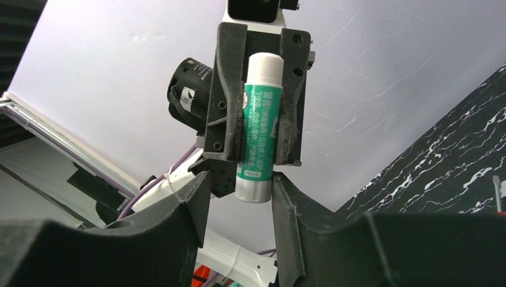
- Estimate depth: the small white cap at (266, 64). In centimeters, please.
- 13 cm
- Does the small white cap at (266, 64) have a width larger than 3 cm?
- no
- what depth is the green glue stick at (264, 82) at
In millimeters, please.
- 128 mm
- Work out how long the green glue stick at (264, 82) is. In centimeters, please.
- 7 cm
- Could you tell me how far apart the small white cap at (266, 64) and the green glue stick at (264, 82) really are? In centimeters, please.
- 1 cm
